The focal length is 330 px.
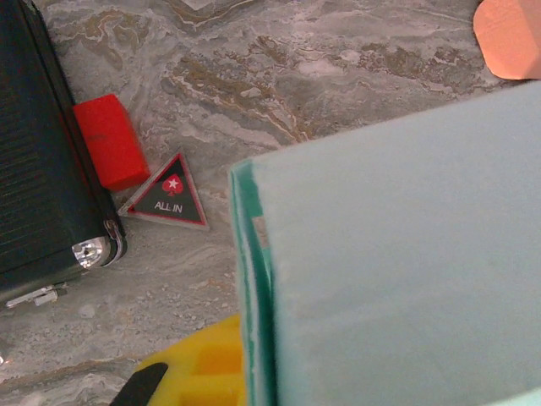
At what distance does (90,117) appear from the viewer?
8.86 inches

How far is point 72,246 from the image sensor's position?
182 mm

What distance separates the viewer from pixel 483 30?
30.0 cm

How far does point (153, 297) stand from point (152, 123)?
133 mm

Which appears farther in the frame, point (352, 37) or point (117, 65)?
point (352, 37)

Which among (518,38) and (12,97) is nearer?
(12,97)

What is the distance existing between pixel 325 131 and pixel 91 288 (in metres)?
0.219

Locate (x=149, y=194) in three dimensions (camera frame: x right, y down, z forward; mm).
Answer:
(-93, -6, 247)

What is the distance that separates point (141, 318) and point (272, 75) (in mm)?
217

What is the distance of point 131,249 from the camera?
0.249 meters

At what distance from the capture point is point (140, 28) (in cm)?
26.6

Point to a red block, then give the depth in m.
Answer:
(110, 139), 0.226 m

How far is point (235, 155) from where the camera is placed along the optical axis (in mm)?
266

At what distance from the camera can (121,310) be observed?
9.60 inches

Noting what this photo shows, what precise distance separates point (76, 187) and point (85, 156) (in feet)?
0.112

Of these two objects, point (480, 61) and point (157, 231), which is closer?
point (157, 231)

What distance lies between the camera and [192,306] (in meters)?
0.250

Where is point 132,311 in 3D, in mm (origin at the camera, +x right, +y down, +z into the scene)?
(-106, 80, 245)
